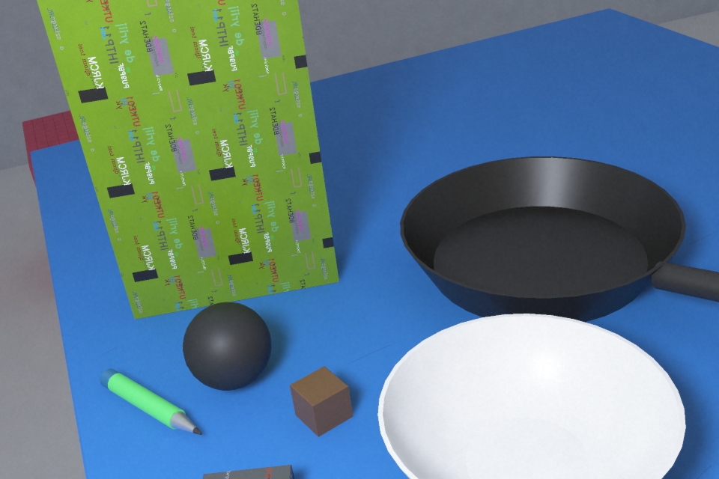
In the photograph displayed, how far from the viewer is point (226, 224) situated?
71.3cm

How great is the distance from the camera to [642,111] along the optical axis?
1.002 meters

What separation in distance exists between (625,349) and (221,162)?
0.341m

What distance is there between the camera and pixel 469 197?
2.703 feet

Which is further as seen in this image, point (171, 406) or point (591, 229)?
point (591, 229)

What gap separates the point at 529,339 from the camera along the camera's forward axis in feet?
1.974

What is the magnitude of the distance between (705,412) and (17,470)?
1.580m

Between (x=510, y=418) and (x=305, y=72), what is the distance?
303mm

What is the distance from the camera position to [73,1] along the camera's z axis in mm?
604

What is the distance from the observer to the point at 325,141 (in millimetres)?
1028

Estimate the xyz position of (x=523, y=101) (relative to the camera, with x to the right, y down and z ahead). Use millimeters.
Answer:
(207, -174, 1066)

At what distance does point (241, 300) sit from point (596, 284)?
0.308 m

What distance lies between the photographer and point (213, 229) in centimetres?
71.3

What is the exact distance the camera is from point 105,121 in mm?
652

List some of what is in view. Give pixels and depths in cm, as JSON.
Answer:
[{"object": "ball", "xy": [227, 346], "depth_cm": 61.0}, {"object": "pan", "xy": [549, 238], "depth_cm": 77.8}]

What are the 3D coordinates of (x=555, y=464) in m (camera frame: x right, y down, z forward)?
(0.126, 0.145, 0.546)

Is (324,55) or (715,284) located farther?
(324,55)
